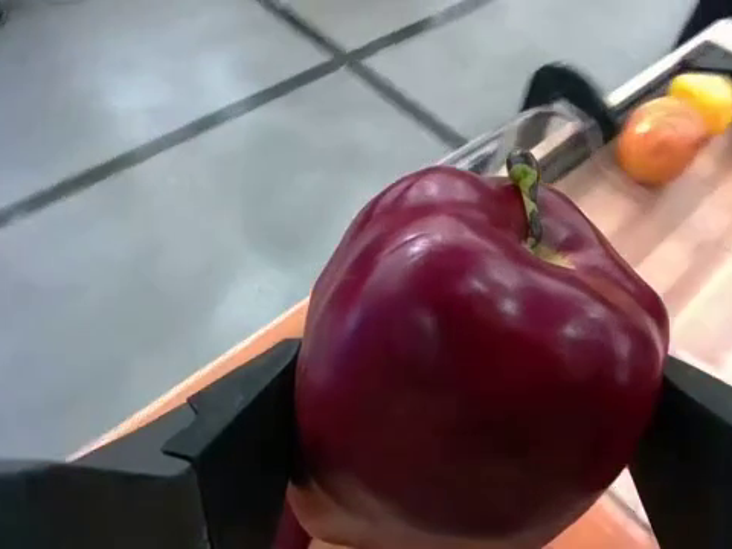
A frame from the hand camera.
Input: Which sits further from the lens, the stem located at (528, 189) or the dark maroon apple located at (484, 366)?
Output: The stem
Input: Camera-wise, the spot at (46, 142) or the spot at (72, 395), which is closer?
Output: The spot at (72, 395)
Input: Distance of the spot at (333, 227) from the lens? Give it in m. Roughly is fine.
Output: 1.5 m
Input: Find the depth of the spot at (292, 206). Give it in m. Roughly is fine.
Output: 1.5 m
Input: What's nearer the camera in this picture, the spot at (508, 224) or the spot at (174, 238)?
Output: The spot at (508, 224)
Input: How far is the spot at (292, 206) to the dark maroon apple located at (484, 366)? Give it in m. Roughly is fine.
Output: 1.5 m
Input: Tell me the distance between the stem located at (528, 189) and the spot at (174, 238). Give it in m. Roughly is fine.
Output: 1.5 m
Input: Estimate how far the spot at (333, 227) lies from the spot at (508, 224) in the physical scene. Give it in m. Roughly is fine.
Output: 1.4 m
